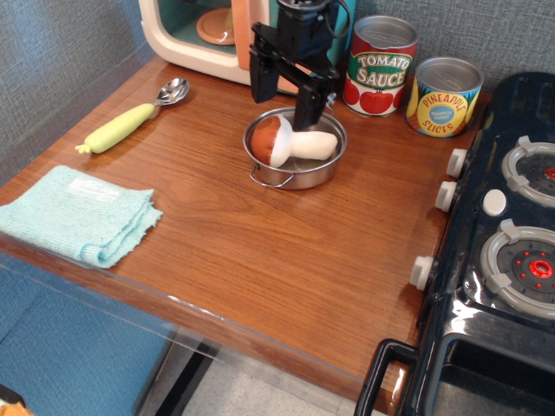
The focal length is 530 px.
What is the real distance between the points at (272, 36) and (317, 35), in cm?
4.5
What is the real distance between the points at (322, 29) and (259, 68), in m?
0.070
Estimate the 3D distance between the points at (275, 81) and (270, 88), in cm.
0.9
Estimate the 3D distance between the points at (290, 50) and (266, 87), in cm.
6.8
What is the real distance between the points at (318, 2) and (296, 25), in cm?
2.5
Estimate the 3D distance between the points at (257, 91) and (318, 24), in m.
0.092
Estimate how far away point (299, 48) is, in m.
0.439
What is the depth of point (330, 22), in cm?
44.6
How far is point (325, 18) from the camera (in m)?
0.438
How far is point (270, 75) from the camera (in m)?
0.498
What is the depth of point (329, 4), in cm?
43.1
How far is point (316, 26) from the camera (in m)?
0.437
